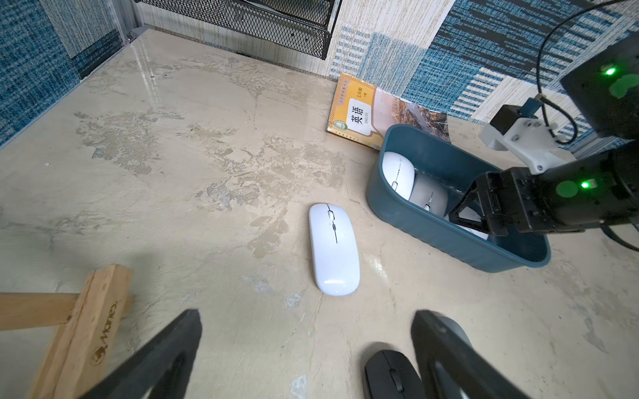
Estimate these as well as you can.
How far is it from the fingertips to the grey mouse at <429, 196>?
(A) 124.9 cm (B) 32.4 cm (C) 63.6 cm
(B)
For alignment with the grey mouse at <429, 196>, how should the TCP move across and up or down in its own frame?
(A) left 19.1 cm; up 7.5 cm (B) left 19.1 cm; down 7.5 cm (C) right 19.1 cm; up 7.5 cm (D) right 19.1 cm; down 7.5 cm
(D)
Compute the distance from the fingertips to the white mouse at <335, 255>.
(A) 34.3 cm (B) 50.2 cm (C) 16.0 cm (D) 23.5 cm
(C)
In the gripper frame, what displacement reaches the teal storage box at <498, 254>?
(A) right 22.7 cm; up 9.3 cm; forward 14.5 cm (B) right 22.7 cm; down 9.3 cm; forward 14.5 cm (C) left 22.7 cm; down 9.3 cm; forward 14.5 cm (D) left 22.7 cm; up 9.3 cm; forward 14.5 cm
(B)
